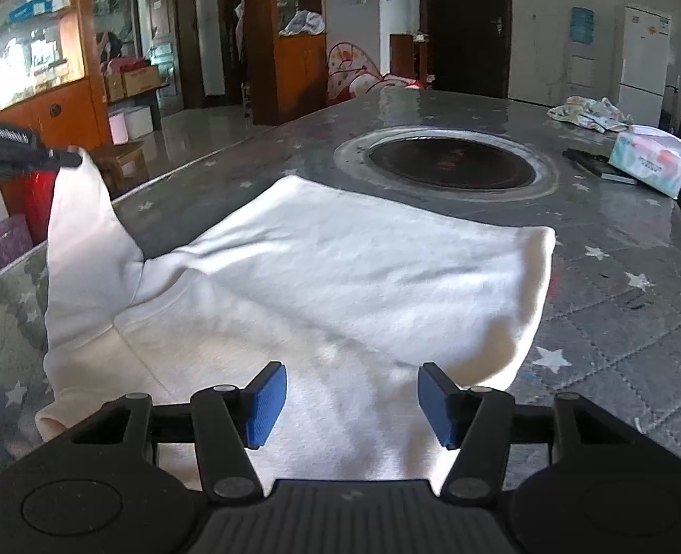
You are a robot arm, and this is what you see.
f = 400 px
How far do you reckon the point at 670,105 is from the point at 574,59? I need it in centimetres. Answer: 111.3 cm
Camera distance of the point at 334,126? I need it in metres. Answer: 0.682 m
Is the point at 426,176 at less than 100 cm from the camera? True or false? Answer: true
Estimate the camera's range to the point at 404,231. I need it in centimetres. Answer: 34.1 cm
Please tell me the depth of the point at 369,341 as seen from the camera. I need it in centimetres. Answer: 23.5 cm
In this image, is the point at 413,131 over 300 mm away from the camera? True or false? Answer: true
